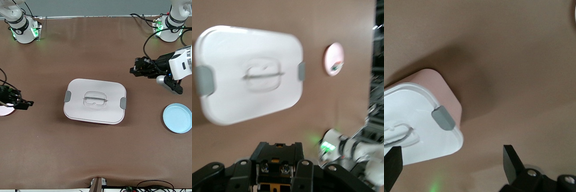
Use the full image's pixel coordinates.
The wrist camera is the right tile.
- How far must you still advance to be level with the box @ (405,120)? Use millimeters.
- Close to 257 millimeters.
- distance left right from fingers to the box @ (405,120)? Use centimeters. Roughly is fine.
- Estimate: 13 centimeters left.
